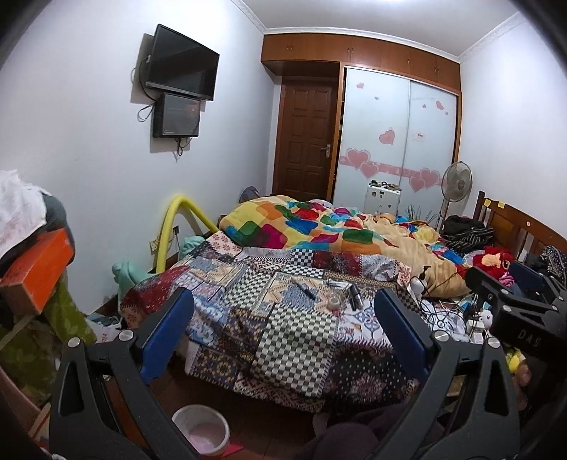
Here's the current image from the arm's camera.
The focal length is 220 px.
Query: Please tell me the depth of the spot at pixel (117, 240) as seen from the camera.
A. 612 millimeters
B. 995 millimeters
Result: B
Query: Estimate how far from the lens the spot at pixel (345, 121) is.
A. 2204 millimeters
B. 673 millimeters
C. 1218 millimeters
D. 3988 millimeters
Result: A
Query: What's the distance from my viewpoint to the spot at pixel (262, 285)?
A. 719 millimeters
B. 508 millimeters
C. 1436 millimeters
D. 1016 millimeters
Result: A
